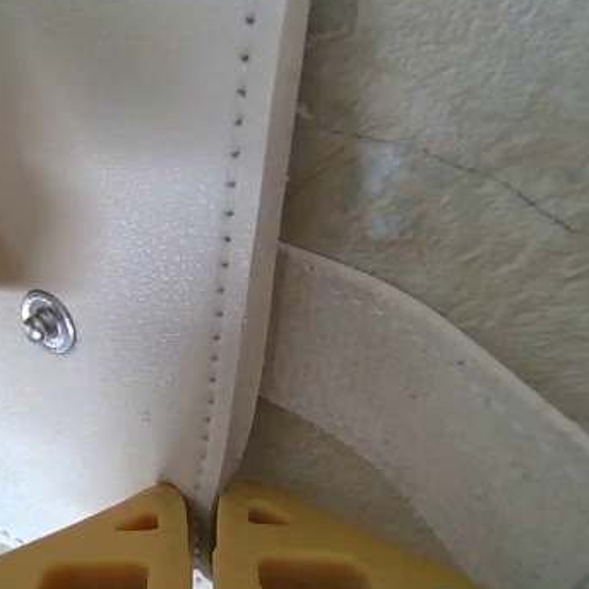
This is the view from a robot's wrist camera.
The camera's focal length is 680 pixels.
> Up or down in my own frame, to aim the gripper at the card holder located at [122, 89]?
Up
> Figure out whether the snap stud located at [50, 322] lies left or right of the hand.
Left
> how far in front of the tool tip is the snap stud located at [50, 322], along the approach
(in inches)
0.5 inches
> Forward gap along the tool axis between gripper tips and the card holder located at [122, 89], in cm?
0.6 centimeters
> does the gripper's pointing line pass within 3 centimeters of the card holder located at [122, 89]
No
